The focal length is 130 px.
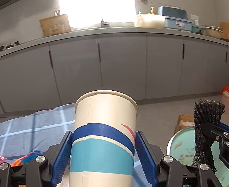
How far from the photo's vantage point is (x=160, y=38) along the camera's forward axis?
3.514 feet

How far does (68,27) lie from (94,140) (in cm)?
155.3

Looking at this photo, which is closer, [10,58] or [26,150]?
[26,150]

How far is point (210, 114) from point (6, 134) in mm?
520

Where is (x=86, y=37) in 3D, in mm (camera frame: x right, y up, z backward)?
(-226, 460, -1001)

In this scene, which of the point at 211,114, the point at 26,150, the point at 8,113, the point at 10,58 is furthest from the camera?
the point at 8,113

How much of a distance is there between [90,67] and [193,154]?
0.996 metres

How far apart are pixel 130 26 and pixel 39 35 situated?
117.2 centimetres

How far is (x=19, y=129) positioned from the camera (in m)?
0.330

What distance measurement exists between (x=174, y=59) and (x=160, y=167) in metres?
1.294

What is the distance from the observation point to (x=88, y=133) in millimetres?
91

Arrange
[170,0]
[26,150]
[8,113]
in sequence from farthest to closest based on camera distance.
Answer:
[170,0]
[8,113]
[26,150]

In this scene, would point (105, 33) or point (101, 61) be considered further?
point (101, 61)

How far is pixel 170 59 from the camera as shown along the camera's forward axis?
1170 mm

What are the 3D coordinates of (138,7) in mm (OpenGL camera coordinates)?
(332, 1085, -1408)

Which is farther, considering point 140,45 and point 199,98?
point 199,98

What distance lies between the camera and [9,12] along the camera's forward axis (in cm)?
112.7

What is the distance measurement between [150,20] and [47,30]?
1.126m

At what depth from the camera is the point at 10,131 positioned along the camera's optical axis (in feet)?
1.043

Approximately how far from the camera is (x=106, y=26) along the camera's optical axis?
1.379 m

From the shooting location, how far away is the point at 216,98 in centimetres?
140.1

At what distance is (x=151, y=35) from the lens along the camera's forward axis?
1.055 m

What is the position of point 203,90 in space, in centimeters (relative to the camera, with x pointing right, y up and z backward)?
(112.4, 5.6, -137.8)
